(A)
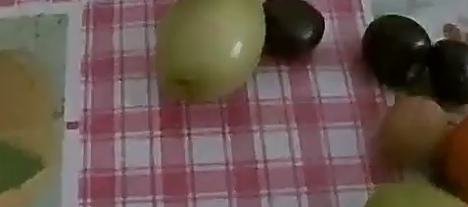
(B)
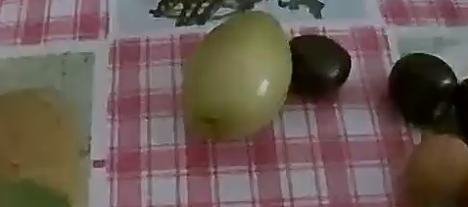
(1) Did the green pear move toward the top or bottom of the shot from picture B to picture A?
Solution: top
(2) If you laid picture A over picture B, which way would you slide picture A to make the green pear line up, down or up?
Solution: down
